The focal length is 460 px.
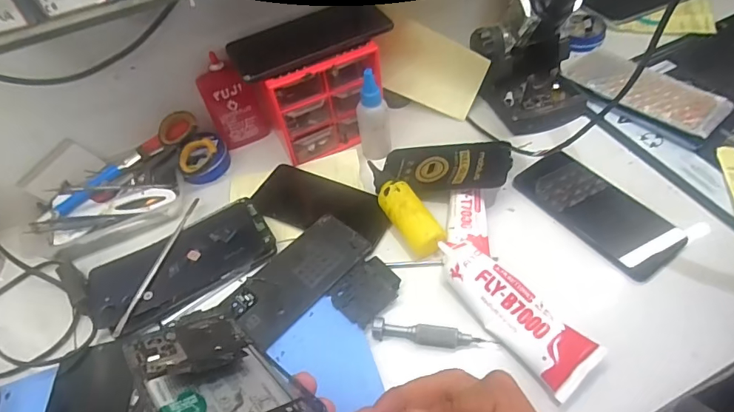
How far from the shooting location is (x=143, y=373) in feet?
0.922

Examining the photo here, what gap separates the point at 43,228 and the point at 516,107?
55.4 centimetres

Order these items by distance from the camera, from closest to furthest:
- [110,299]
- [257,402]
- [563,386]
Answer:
[257,402]
[563,386]
[110,299]

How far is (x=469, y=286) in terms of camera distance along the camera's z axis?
0.398 metres

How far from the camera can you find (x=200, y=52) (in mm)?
505

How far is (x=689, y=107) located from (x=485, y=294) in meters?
0.349

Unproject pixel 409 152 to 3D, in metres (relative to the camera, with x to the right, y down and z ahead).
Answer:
(0.050, -0.063, 0.537)

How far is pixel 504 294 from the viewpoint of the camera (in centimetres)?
39.3

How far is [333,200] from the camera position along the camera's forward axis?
58.0 centimetres

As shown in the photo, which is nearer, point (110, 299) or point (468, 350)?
point (468, 350)

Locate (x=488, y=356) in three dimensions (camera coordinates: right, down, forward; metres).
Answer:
(0.104, 0.129, 0.387)

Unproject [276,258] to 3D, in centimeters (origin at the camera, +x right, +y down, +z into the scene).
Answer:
(-9.1, 5.3, 45.7)

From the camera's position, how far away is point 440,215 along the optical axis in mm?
483

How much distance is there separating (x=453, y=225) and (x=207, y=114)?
321mm

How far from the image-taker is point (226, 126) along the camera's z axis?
0.554m

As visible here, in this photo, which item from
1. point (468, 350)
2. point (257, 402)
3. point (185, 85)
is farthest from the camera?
point (185, 85)

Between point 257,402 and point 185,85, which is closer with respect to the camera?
point 257,402

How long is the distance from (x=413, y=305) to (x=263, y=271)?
0.151 meters

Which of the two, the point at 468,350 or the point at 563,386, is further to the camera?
the point at 468,350

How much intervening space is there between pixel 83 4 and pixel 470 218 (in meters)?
0.366

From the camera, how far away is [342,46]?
48.1 centimetres

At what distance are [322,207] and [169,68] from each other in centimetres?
23.5

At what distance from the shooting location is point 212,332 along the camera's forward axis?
12.87 inches
